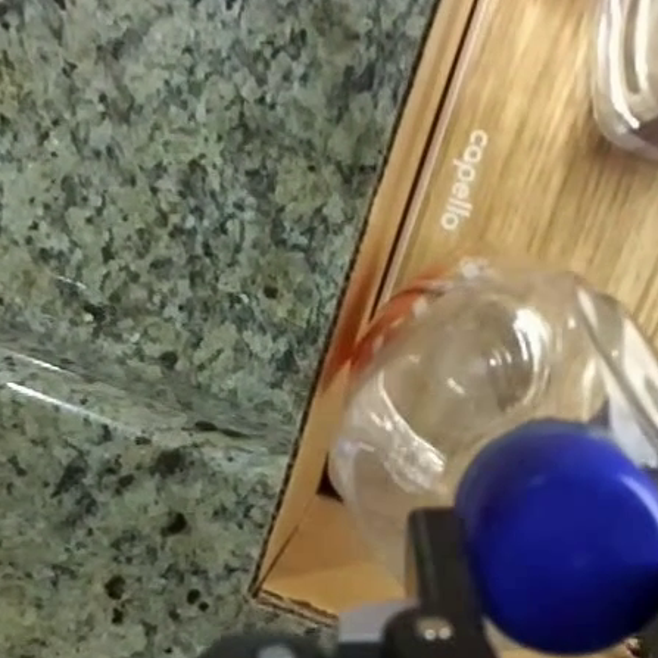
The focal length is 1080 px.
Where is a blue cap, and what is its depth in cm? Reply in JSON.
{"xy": [568, 521], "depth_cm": 15.3}
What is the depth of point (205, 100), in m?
0.48
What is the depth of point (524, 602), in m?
0.15
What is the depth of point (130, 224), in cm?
49.4
